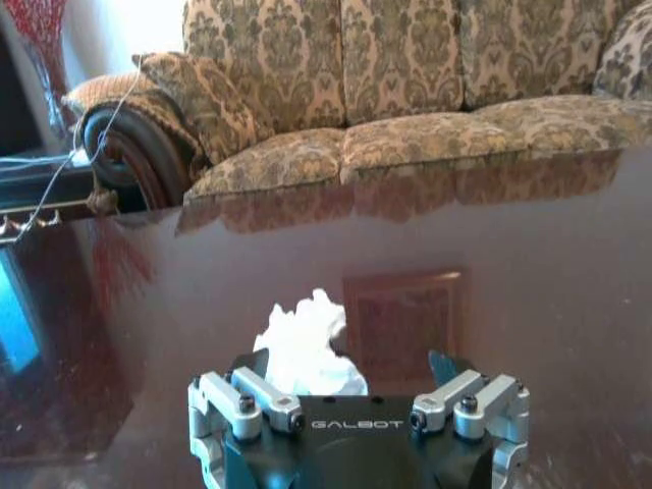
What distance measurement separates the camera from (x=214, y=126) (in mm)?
1162

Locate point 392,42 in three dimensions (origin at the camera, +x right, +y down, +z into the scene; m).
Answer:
(0.270, -0.675, 1.429)

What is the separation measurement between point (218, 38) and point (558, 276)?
5.056 feet

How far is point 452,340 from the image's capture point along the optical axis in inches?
11.22

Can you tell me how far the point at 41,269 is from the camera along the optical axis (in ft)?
1.699

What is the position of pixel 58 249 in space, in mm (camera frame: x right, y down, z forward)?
(-483, -1, 582)

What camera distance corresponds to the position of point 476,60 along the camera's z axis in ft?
4.571

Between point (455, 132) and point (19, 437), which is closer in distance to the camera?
point (19, 437)

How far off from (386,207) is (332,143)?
725 millimetres

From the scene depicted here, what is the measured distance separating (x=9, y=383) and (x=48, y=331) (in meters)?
0.072

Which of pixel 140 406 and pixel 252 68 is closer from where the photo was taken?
pixel 140 406

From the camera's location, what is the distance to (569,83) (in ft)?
4.459

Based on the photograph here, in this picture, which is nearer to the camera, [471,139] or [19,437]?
[19,437]

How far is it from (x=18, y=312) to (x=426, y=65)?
1.451 metres

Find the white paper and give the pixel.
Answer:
(306,341)

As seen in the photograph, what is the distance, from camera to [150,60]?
44.32 inches

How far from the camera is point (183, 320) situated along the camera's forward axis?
1.175 ft

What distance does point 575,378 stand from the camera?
235mm
